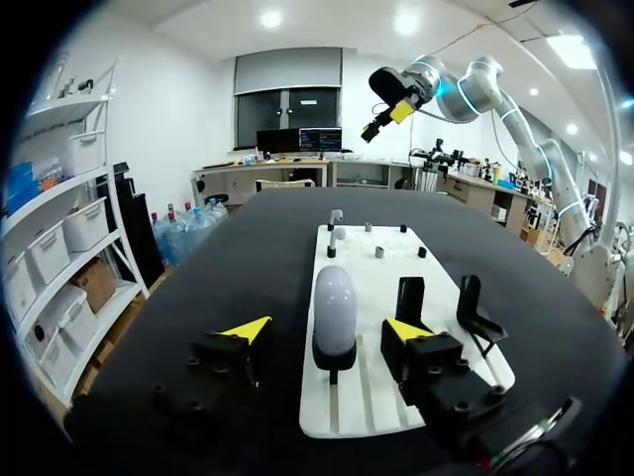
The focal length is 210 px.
Query: The case @ 334,307 and the point at 194,330: which one is nearer to the camera?
Result: the case @ 334,307
Query: From where this photo was taken, how far away is the point at 487,198 in m?
Result: 1.507 m
Query: How far into the scene is the point at 409,210, counting from the camera in m?
Result: 0.461 m
Query: How far from the camera would you say the point at 495,303 is in m?
Result: 0.170 m
Query: Is the point at 424,127 nearer to the point the photo was taken from than the point at 280,207? Reply YES or NO.
Result: NO
